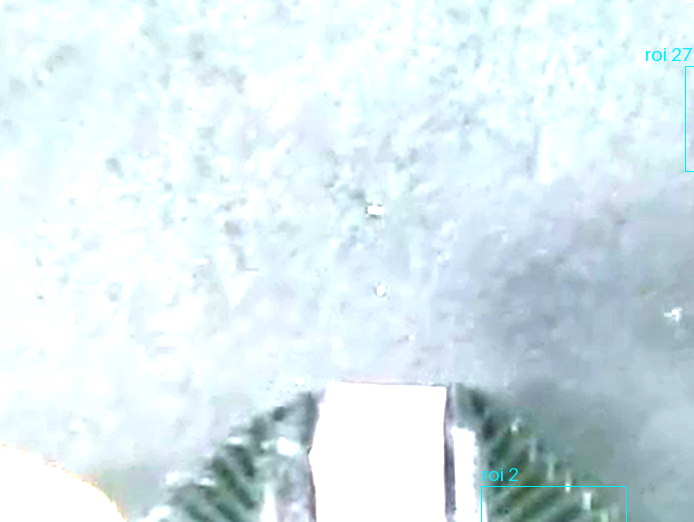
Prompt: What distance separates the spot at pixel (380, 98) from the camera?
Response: The spot at pixel (380, 98) lies at roughly 0.129 metres from the camera.

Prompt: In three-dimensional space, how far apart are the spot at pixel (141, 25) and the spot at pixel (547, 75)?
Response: The vector from the spot at pixel (141, 25) to the spot at pixel (547, 75) has a length of 0.058 metres.

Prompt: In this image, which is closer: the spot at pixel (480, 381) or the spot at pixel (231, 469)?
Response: The spot at pixel (480, 381) and the spot at pixel (231, 469) differ in depth, and the closer of them is the spot at pixel (231, 469).

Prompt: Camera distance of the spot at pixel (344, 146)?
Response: In this image, the depth of the spot at pixel (344, 146) is roughly 0.133 metres.

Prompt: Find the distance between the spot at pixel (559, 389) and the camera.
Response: The spot at pixel (559, 389) lies at roughly 0.141 metres from the camera.

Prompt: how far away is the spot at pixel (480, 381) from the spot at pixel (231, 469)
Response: distance from the spot at pixel (231, 469) to the spot at pixel (480, 381) is roughly 0.047 metres

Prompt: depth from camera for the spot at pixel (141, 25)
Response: The spot at pixel (141, 25) has a depth from the camera of 0.134 metres.

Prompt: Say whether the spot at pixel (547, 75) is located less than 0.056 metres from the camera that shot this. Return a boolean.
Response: false

